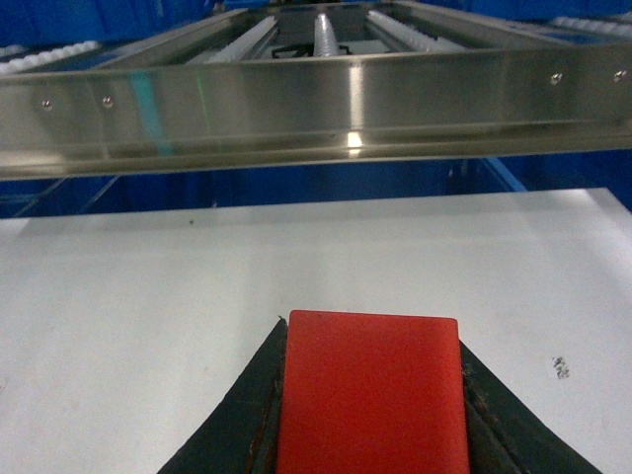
Report the depth value at pixel (567,354). Measure in metres.
Answer: Around 0.328 m.
Could you estimate how far the magnetic block at pixel (370,394) is from the camera? Measure in metres.
Answer: Around 0.073 m.
What's the depth to pixel (64,302)? Measure in metres.
Answer: Around 0.392 m.
Report the depth value at pixel (472,394). Measure in metres.
Answer: Around 0.073 m.
